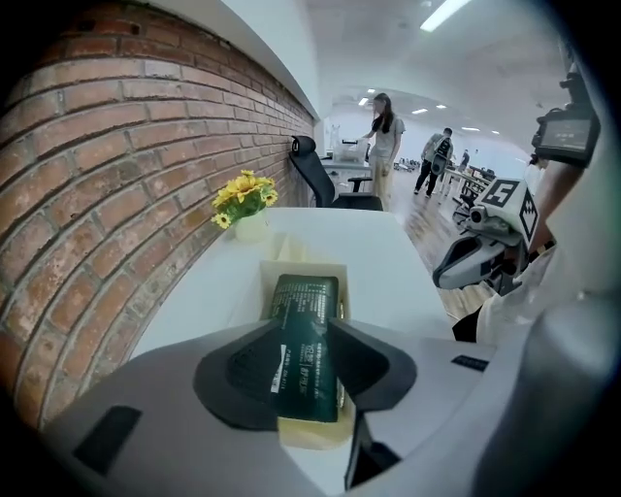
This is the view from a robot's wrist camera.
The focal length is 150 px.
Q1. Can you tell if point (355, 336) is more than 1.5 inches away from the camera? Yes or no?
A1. yes

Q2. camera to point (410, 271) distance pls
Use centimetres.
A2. 29.7 centimetres

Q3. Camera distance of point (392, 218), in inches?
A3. 19.3 inches

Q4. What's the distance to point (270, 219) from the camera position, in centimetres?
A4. 50.5 centimetres

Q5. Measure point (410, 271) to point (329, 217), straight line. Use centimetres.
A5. 30.6 centimetres

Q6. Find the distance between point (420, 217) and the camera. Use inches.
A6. 84.7 inches

